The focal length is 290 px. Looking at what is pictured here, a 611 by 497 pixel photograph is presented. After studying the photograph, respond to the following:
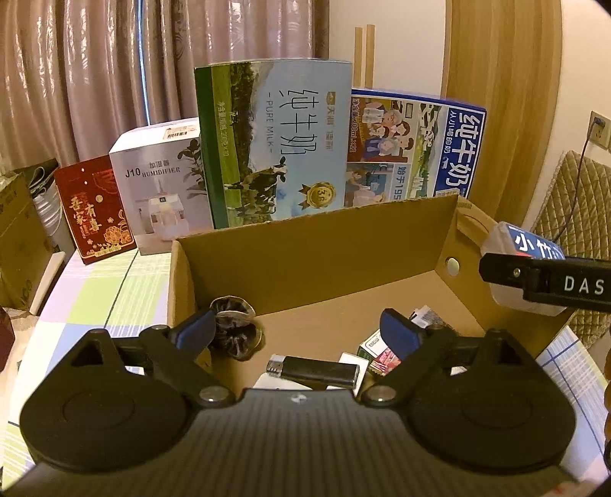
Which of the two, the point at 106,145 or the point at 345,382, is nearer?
the point at 345,382

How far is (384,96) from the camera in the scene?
0.387m

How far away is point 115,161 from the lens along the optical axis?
12.66 inches

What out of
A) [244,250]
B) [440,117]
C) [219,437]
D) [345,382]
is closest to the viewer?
[219,437]

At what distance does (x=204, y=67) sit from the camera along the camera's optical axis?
281mm

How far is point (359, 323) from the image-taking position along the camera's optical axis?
32.5 centimetres

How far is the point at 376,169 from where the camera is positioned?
1.508 ft

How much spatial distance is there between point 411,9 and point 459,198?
533mm

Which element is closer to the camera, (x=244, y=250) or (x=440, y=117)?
(x=244, y=250)

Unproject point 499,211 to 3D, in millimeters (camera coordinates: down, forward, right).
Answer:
(-97, 713, 618)

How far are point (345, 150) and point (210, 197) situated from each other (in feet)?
0.671

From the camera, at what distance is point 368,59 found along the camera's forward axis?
28.60 inches

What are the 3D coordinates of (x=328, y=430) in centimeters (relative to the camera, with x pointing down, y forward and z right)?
(3.8, 4.9, 0.6)

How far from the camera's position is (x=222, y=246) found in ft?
0.848

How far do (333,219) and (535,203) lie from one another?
2.879ft

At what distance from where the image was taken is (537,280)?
103 millimetres

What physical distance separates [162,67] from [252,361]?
48.68 inches

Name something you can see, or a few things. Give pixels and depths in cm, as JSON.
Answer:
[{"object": "checked tabletop", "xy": [111, 291], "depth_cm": 35.4}, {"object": "cardboard box", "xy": [317, 249], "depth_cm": 29.7}, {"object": "milk cartons", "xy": [275, 145], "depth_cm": 36.6}, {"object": "curtain", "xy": [115, 77], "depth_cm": 90.2}, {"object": "lighter", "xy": [316, 370], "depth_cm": 22.5}]
